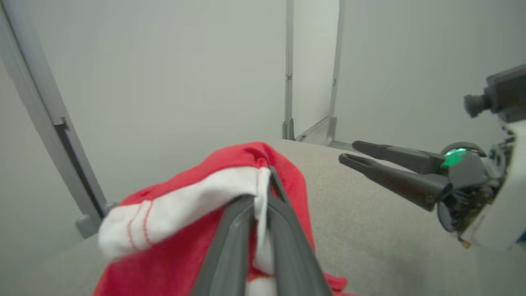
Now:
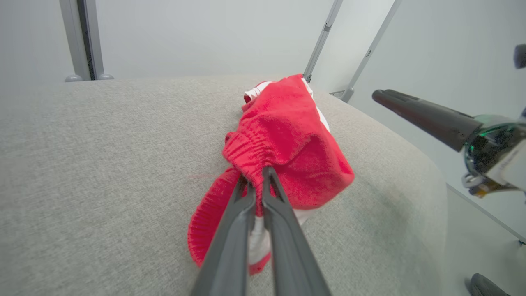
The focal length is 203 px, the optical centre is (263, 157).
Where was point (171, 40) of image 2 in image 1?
[157, 150]
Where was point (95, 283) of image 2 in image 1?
out of view
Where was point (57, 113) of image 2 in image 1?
out of view
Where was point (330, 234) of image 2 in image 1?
out of view
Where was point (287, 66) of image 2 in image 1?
[267, 122]
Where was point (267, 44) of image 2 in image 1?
[242, 114]
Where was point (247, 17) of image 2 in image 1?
[216, 103]
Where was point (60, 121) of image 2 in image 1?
out of view
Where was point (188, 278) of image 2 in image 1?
out of view
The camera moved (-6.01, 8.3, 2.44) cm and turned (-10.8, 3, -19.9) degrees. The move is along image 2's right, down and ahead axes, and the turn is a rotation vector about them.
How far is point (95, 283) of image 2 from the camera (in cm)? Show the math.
In image 1: out of view, so can't triangulate
Estimated depth ≈ 10.5 cm
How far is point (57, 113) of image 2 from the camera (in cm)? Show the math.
In image 1: out of view, so can't triangulate
Estimated depth ≈ 19.2 cm
